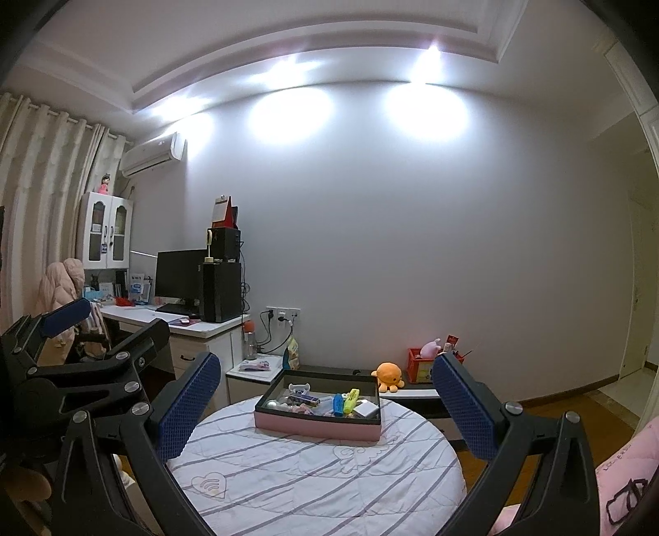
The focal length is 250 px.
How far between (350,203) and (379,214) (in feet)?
0.645

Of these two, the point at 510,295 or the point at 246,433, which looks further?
the point at 510,295

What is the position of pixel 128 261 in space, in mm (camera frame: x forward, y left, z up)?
(1972, 1950, 215)

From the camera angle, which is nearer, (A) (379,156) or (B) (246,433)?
(B) (246,433)

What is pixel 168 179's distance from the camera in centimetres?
185.8

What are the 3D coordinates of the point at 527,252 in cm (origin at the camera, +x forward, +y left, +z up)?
(137.7, -145.2, 21.6)

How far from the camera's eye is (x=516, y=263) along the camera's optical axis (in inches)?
55.09

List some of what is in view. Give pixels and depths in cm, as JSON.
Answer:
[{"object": "red crate", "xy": [424, 365], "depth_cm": 133.5}, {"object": "tray", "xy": [317, 427], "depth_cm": 47.3}, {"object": "orange plush toy", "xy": [389, 375], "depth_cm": 128.7}]

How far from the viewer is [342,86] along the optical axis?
1554mm

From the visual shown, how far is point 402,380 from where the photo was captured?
4.577 ft

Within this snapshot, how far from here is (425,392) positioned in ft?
4.003

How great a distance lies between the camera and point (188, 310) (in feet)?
5.225

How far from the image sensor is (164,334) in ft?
0.430

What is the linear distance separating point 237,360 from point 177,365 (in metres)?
0.404

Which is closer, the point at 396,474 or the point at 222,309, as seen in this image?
the point at 396,474

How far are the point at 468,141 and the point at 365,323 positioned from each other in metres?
1.514

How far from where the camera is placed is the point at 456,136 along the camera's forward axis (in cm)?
142.7

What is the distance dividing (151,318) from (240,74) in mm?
1905
